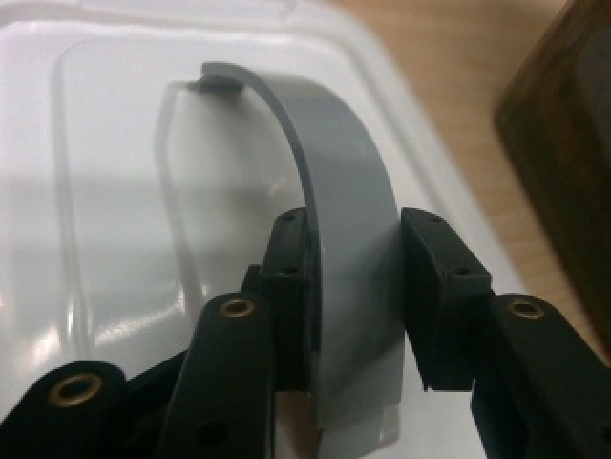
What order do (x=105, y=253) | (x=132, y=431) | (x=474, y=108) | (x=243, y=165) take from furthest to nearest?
(x=474, y=108) > (x=243, y=165) > (x=105, y=253) > (x=132, y=431)

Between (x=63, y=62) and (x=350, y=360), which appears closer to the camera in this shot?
(x=350, y=360)

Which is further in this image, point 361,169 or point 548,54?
point 548,54

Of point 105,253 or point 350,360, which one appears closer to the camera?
point 350,360

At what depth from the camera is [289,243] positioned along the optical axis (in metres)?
0.089

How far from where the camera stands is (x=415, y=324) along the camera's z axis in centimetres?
8.8

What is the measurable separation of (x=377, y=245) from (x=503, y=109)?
15.0 cm

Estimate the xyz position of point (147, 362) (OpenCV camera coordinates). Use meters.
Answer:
(-0.045, 0.038, 0.119)

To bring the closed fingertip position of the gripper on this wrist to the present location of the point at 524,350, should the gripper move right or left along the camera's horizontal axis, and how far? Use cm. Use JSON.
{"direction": "right", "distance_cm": 2.0}

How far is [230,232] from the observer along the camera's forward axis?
0.468 feet

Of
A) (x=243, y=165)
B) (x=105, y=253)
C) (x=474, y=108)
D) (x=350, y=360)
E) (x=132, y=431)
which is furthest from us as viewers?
(x=474, y=108)

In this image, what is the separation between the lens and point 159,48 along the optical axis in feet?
0.566

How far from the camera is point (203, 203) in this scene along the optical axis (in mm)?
145

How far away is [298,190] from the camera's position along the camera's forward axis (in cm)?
15.6

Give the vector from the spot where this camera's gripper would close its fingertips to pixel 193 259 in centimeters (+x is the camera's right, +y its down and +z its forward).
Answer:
(-4.9, 0.2, 2.2)

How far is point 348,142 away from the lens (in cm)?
10.4

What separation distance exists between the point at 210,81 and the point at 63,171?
0.210 ft

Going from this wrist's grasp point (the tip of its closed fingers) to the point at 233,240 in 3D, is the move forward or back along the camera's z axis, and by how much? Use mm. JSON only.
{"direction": "forward", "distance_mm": 28}

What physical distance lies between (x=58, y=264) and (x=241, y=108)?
0.087 meters

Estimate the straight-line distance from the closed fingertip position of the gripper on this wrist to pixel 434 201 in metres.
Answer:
0.071

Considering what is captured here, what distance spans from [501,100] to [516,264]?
3.61 inches

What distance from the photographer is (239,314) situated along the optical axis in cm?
7.1

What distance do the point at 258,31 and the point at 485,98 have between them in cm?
11.7

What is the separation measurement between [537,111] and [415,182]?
2.74 inches

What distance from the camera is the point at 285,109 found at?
100mm

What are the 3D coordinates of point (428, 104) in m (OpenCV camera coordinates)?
(0.059, -0.060, 0.195)

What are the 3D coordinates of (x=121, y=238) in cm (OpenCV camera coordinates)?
(-5.8, 0.3, 13.3)
